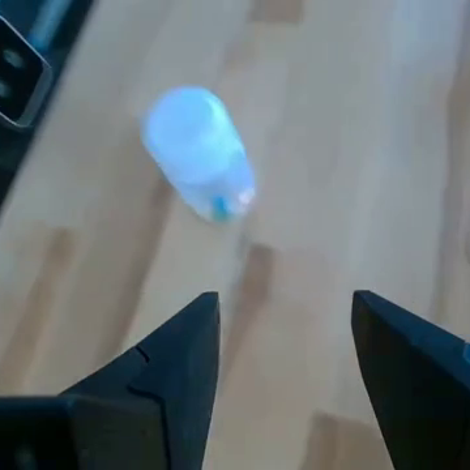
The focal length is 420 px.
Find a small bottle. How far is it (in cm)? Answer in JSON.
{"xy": [189, 139], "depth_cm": 15.0}
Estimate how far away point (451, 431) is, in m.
0.06
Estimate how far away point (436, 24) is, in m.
0.22
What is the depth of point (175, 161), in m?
0.15
